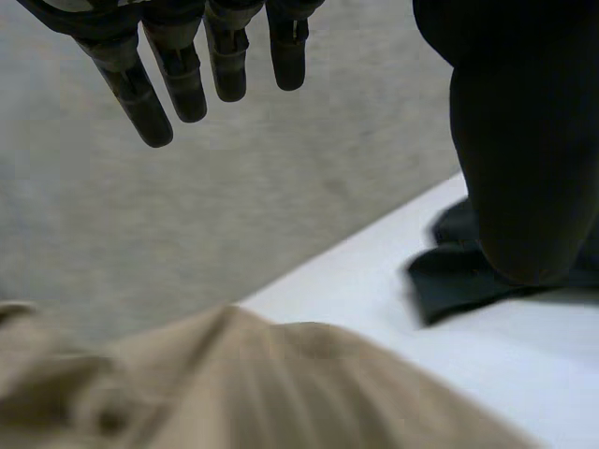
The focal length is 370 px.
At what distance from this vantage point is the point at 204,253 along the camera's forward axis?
2.194 ft

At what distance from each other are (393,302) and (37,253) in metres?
0.561

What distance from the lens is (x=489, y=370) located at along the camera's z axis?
0.906 ft

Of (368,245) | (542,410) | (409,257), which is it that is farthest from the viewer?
(368,245)

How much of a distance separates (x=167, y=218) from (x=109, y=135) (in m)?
0.163

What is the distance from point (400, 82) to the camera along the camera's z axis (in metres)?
0.735

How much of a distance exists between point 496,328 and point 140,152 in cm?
57.5

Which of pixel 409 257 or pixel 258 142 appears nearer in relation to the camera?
pixel 409 257

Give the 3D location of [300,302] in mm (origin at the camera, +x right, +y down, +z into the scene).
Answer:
(1, 116, 569)

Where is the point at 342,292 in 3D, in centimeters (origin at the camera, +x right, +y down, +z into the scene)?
(6.0, 9.4, 53.2)

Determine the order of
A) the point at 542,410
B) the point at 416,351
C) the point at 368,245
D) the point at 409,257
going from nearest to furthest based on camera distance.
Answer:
the point at 542,410 → the point at 416,351 → the point at 409,257 → the point at 368,245

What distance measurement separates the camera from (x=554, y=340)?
27.5 cm

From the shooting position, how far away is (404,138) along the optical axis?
753 mm

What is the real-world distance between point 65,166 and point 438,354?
60.6 cm

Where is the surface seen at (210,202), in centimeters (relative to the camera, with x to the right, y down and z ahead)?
(-16.2, -4.5, 66.0)

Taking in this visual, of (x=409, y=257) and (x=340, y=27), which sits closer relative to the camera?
(x=409, y=257)

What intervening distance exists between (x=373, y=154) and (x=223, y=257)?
358 mm

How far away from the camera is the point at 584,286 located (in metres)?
0.307

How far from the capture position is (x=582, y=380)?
237 millimetres

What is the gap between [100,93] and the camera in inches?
23.17

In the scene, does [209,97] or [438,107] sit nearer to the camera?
[209,97]

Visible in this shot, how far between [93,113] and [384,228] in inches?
21.17

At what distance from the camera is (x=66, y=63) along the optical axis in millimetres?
569
